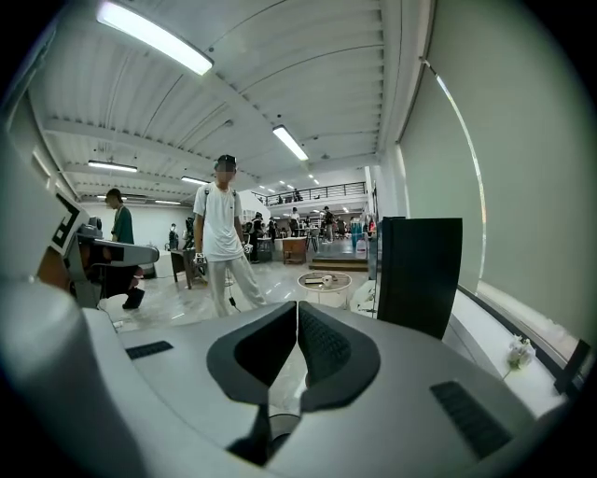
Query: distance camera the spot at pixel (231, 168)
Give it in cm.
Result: 109.2 cm
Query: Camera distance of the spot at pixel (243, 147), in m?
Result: 2.652 m
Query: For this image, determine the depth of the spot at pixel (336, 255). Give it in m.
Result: 3.869 m
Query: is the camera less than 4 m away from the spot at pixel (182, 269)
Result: yes
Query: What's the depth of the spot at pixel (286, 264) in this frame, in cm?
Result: 396.9 cm
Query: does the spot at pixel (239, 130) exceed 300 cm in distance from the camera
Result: no
